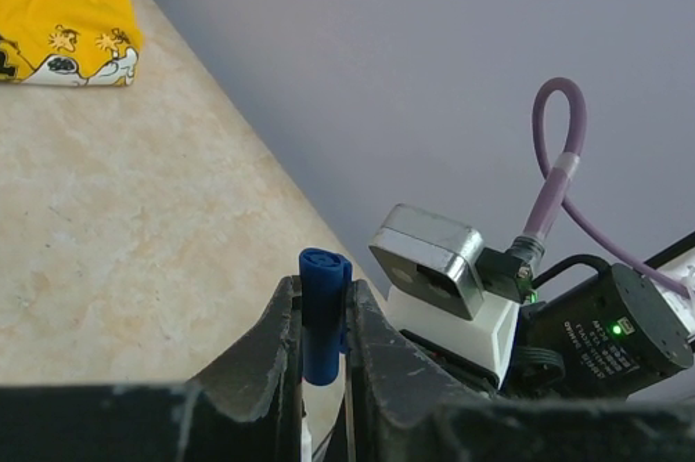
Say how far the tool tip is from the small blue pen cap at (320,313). Distance is 0.7 centimetres.
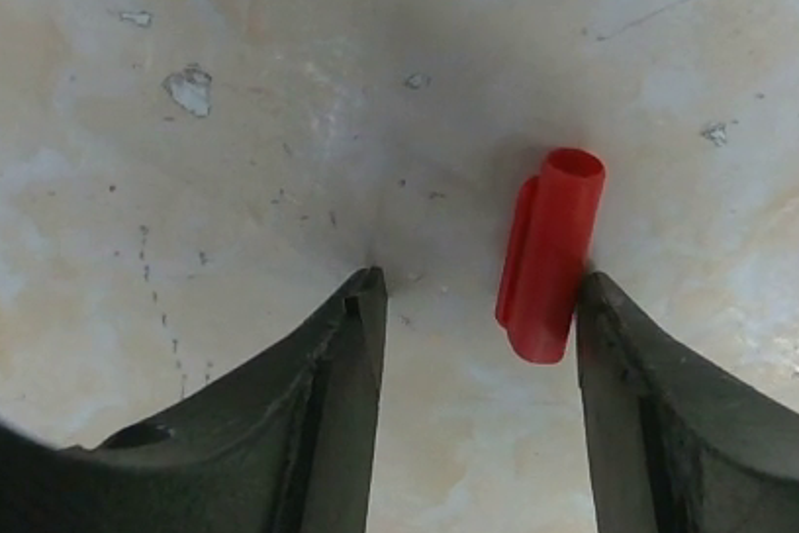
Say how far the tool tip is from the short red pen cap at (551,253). Distance is 1.9 centimetres.
